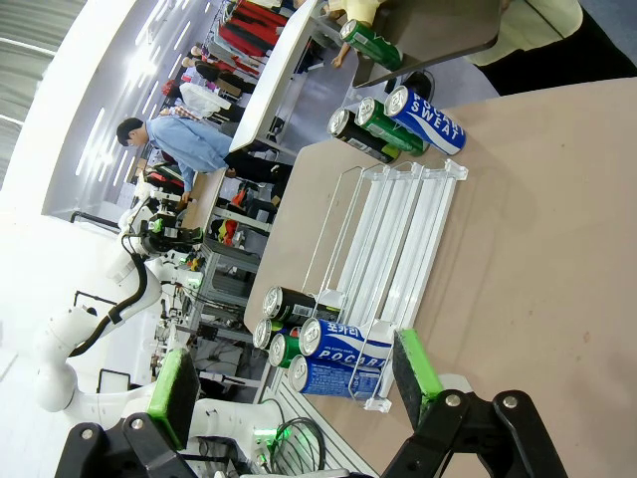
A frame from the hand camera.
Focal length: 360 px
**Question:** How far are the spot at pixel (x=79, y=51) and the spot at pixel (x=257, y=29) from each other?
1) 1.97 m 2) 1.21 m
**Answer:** 1) 1.97 m

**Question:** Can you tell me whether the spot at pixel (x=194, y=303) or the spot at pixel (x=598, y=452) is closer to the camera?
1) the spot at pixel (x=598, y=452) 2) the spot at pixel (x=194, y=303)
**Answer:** 1) the spot at pixel (x=598, y=452)

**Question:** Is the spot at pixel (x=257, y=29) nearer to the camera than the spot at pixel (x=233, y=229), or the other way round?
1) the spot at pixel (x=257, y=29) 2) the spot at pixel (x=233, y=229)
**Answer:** 1) the spot at pixel (x=257, y=29)

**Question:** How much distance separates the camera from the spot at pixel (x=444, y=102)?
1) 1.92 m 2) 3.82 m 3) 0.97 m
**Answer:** 1) 1.92 m

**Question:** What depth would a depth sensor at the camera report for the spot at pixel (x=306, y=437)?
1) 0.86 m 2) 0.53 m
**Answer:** 1) 0.86 m

